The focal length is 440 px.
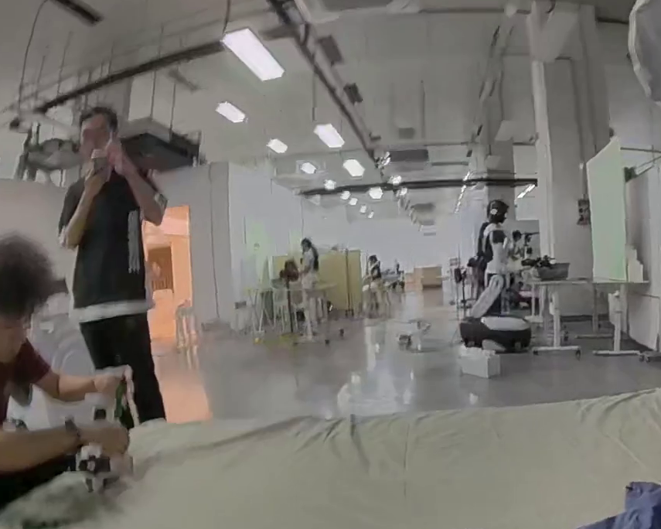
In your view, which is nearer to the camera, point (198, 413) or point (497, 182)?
point (198, 413)

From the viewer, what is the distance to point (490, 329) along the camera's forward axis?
13.044 feet

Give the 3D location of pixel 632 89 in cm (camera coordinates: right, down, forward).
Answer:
(467.5, -318.5, 580.0)

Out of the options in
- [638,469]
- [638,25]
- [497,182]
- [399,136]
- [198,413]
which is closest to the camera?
[638,469]

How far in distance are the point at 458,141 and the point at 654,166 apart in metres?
5.06

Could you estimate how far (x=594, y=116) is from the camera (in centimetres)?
555.3

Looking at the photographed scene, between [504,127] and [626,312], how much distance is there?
4.51 meters

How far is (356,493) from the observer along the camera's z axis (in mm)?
739

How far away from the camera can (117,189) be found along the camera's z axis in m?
1.77

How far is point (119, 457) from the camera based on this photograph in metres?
0.93

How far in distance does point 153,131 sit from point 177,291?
8.861ft

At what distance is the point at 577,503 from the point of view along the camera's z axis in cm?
56.2

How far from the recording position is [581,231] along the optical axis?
18.011 ft

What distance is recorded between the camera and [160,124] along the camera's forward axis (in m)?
6.82

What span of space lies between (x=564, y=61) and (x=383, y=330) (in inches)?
194.43

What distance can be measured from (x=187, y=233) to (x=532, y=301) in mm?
5782

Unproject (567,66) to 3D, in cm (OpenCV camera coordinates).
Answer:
(332.3, -320.9, 569.5)

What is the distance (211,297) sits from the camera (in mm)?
7498

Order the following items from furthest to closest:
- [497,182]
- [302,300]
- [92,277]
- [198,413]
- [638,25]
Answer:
[497,182], [302,300], [198,413], [92,277], [638,25]

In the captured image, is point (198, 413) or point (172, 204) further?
point (172, 204)

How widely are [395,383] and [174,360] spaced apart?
10.879ft

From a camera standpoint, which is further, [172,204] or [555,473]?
[172,204]

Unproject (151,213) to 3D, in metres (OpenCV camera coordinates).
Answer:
(-0.783, -0.236, 1.865)
